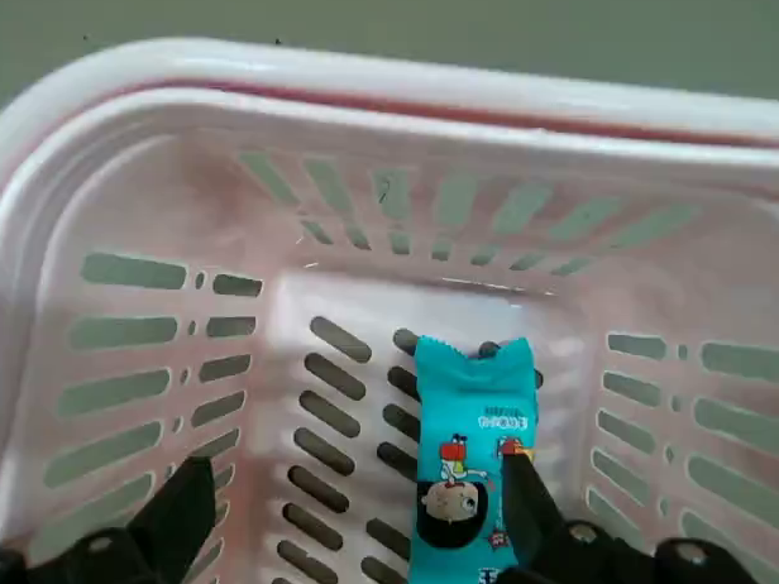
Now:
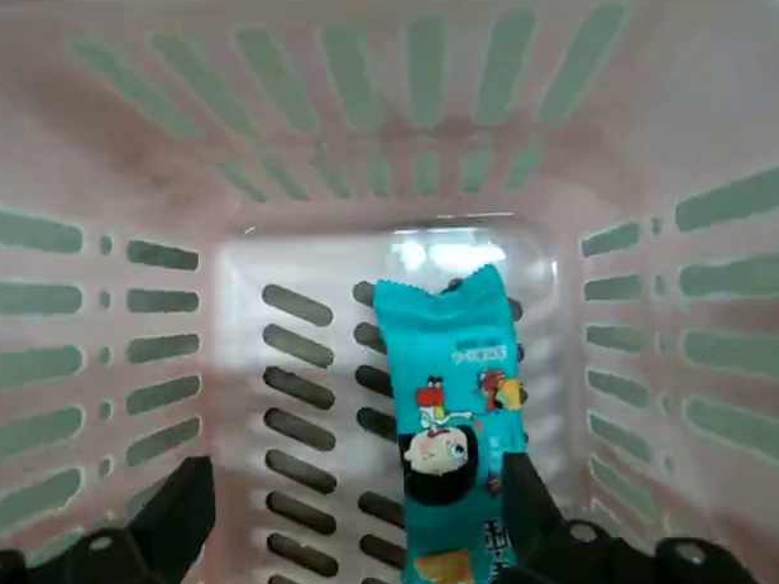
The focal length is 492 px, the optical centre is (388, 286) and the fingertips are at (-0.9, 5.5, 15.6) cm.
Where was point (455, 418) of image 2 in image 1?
[472, 475]
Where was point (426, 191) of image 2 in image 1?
[479, 264]
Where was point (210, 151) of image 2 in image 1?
[304, 214]
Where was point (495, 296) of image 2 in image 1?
[524, 368]
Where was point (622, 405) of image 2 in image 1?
[622, 492]
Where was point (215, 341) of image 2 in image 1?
[263, 359]
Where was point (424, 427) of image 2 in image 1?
[443, 478]
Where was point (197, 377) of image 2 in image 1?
[244, 393]
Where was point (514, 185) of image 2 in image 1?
[558, 274]
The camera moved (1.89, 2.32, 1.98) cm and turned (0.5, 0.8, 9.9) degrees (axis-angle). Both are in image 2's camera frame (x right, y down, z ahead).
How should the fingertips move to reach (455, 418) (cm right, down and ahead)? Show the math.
Same point in image 1: (472, 475)
Lens distortion: small
With the camera's turn undone = (472, 475) rotated by (-0.5, -0.8, -9.9) degrees = (497, 463)
Shift in y = 463 − 418 = 45 px
Pixels from centre = 463 − 286 = 177 px
Depth = (focal length × move down − pixels from centre × move ahead) ÷ shift = (492 × 2.32 − 177 × 1.98) ÷ 45 = (1141.44 − 350.46) ÷ 45 = 790.98 ÷ 45 = 17.6 cm
Right of the camera = (x − centre x) × depth ÷ focal length = (455 − 388) × 17.6 ÷ 492 = 2.4 cm
Down from the camera = (y − centre y) × depth ÷ focal length = (418 − 286) × 17.6 ÷ 492 = 4.7 cm
From the fingertips = (right, down, depth) − fingertips = (2.4, 4.7, 17.6) − (-0.9, 5.5, 15.6) = (3.3, -0.8, 2.0) cm
Between the fingers? no
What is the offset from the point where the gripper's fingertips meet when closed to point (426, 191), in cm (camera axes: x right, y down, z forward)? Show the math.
Same point in image 1: (479, 264)
Lens distortion: small
With the camera's turn undone = (479, 264) rotated by (-0.5, -0.8, -9.9) degrees = (467, 254)
Shift in y = 254 − 191 = 63 px
Pixels from centre = 254 − 286 = -32 px
Depth = (focal length × move down − pixels from centre × move ahead) ÷ shift = (492 × 2.32 − (-32) × 1.98) ÷ 63 = (1141.44 − (-63.36)) ÷ 63 = 1204.8 ÷ 63 = 19.1 cm
Right of the camera = (x − centre x) × depth ÷ focal length = (426 − 388) × 19.1 ÷ 492 = 1.5 cm
Down from the camera = (y − centre y) × depth ÷ focal length = (191 − 286) × 19.1 ÷ 492 = -3.7 cm
From the fingertips = (right, down, depth) − fingertips = (1.5, -3.7, 19.1) − (-0.9, 5.5, 15.6) = (2.4, -9.2, 3.5) cm
Between the fingers? no
